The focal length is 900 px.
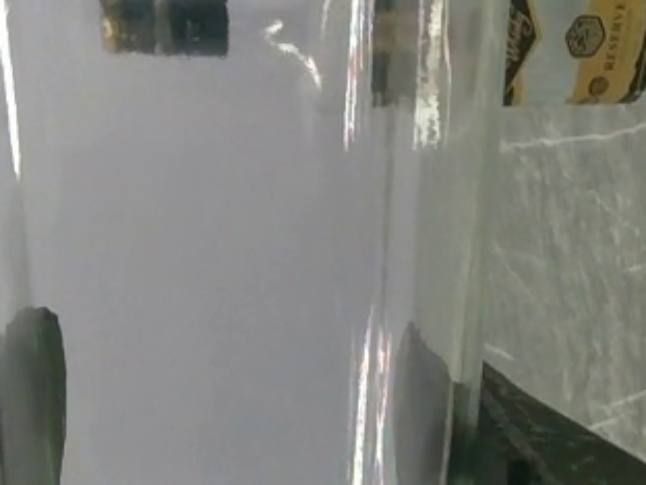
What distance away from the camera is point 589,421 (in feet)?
1.788

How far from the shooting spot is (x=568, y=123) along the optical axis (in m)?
0.553

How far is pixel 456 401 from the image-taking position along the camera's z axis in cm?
10.7

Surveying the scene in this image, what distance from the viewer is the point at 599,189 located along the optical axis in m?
0.523

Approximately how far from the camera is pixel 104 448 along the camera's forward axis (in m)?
0.104

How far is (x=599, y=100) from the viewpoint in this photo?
413 millimetres

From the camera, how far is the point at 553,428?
3.91 inches

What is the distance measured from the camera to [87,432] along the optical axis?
10.4cm

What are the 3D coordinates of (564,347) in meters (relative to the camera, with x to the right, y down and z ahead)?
(0.150, 0.065, 0.569)

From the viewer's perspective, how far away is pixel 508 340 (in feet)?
2.114

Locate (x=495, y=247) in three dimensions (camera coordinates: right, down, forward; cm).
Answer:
(12.4, 0.4, 65.7)
